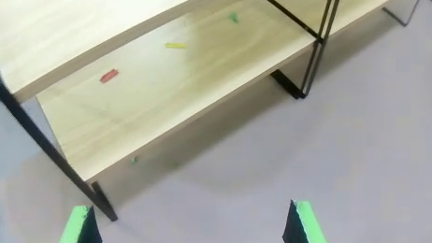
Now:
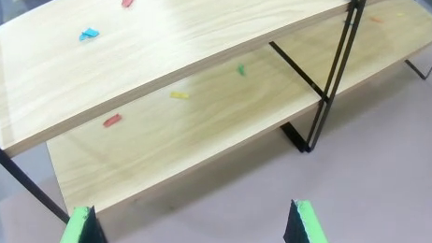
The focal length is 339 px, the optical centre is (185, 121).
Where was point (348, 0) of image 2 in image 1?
out of view
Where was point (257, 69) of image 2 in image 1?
[250, 16]
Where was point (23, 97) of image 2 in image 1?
[29, 41]
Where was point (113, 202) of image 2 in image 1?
[120, 157]
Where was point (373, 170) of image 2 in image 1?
[367, 112]
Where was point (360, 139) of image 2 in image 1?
[351, 84]
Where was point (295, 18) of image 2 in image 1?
out of view
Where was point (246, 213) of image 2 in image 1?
[250, 162]
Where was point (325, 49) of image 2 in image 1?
out of view
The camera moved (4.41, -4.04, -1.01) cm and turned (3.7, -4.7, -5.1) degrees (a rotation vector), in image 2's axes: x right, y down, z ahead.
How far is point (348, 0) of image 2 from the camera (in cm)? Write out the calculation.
Same point in image 1: out of view, so can't triangulate
Depth: about 34.0 cm
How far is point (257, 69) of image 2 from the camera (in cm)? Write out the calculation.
Same point in image 1: (250, 16)
Lens distortion: too large to triangulate
Depth: about 53.2 cm
